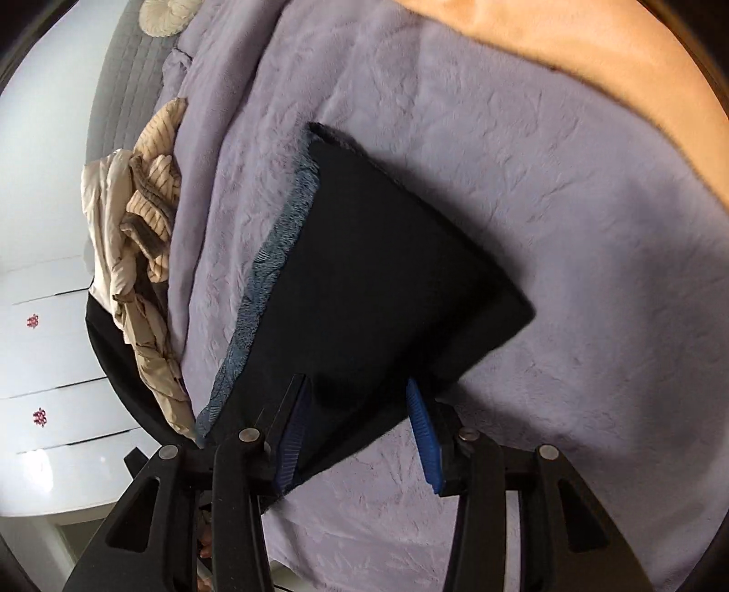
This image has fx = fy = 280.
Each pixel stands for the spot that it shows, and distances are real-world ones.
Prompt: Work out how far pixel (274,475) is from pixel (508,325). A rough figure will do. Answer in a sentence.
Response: The vector from pixel (274,475) to pixel (508,325) has a length of 8 centimeters.

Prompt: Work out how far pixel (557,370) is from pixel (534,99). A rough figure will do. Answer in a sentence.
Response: The vector from pixel (557,370) to pixel (534,99) has a length of 8 centimeters.

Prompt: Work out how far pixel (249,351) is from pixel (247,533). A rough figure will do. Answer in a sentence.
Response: The vector from pixel (249,351) to pixel (247,533) has a length of 16 centimeters.

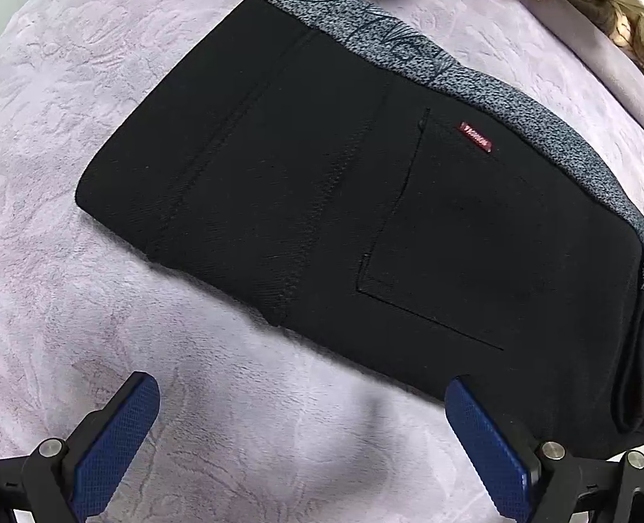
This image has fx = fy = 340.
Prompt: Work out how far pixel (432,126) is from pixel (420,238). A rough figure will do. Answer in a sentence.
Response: The vector from pixel (432,126) to pixel (420,238) has a length of 6 centimeters.

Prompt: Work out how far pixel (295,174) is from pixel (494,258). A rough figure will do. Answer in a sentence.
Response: The vector from pixel (295,174) to pixel (494,258) has a length of 11 centimeters.

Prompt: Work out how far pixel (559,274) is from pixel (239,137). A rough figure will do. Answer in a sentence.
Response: The vector from pixel (559,274) to pixel (239,137) has a length of 19 centimeters.

